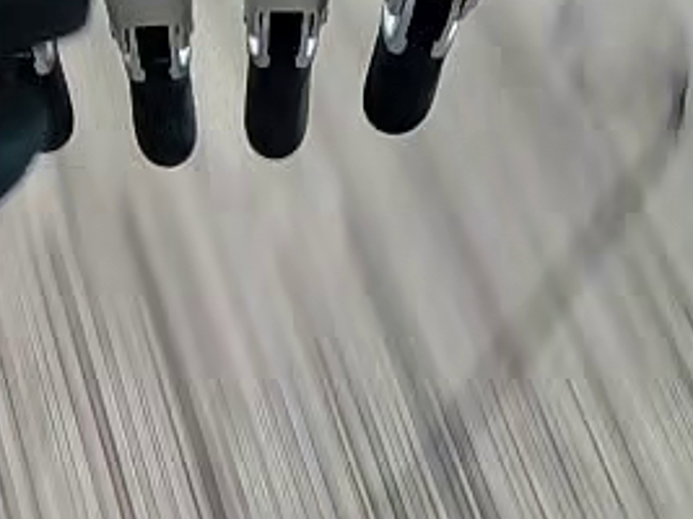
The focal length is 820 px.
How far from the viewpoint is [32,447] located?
22.05 inches

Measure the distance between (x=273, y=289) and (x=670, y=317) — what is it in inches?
12.55

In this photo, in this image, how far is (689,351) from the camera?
69.7 cm

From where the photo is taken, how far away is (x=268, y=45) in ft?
0.525

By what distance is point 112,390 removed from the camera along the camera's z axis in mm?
591

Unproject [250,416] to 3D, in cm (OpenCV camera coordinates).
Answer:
(-7.2, 11.8, 60.5)

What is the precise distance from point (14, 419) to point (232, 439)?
0.164 metres

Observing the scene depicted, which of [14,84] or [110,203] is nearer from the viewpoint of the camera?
[14,84]

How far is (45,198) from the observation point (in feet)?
2.096

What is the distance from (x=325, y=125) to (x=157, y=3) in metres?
0.576

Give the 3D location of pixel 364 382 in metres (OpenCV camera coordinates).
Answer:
(0.014, 0.095, 0.635)

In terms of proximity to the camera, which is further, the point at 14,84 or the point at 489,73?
the point at 489,73

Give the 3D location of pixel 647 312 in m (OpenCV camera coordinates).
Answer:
(0.236, 0.046, 0.705)

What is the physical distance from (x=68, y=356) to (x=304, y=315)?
187mm

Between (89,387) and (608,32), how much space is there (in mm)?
552

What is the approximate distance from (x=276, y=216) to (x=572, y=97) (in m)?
0.284

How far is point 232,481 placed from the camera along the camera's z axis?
58.4 centimetres

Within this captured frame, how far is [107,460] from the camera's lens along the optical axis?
56.9 centimetres

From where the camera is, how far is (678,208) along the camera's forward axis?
0.748m

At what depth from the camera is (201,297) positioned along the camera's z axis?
63.4 cm
